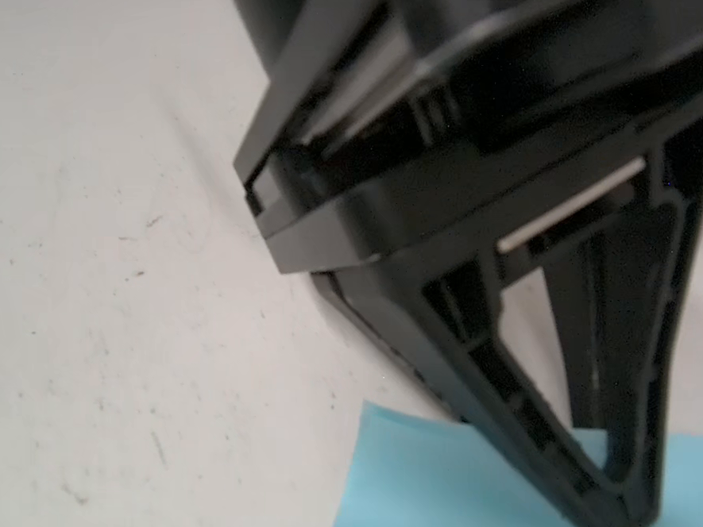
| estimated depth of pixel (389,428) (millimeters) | 126 |
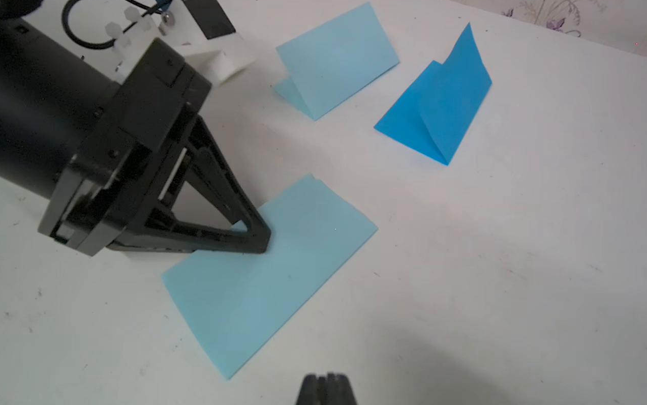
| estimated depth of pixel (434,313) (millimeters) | 193 |
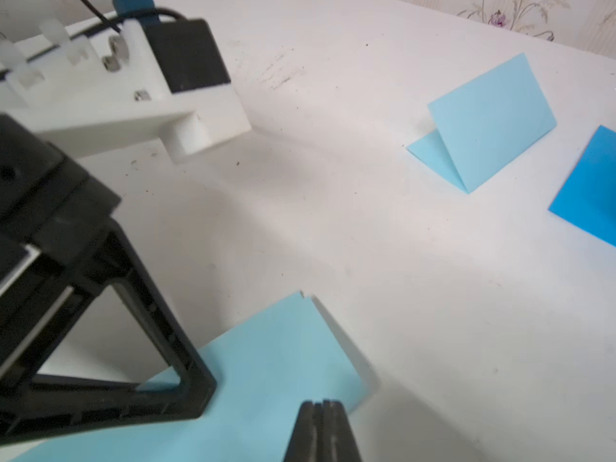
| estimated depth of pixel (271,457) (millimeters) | 128 |
